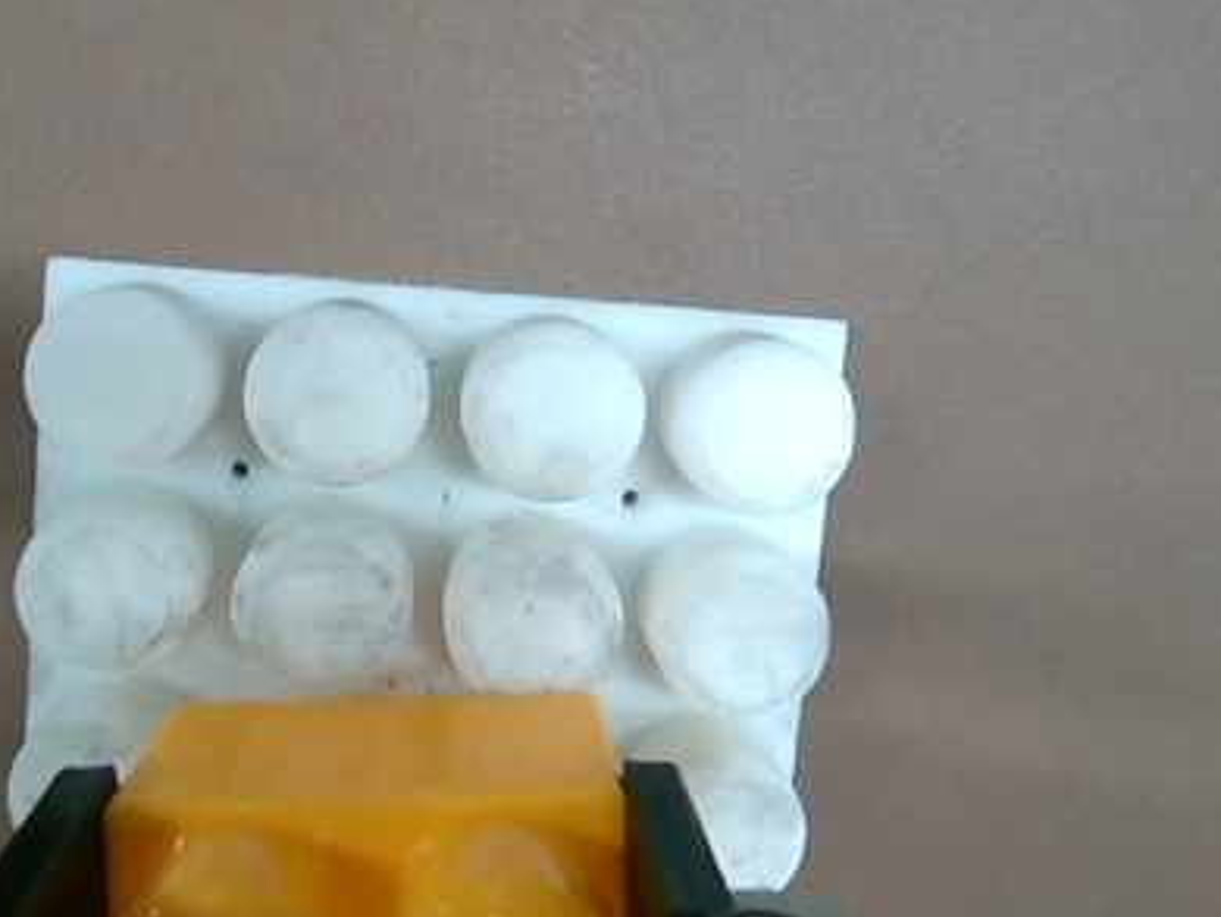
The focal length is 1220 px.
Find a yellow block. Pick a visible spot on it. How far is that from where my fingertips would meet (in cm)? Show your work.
Where the fingertips would meet: at (372, 816), depth: about 16.4 cm
Yellow block: at (367, 890), depth: about 13.6 cm
Forward = object depth - fingertip depth = 13.6 - 16.4 = -2.8 cm
Right of the fingertips: about 0.1 cm
Down from the fingertips: about -0.2 cm
Total distance = sqrt(forward^2 + right^2 + down^2) = sqrt((-2.8)^2 + 0.1^2 + (-0.2)^2) = 2.8 cm
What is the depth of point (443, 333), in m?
0.192
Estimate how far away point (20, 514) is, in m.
0.200
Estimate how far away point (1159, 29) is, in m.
0.195
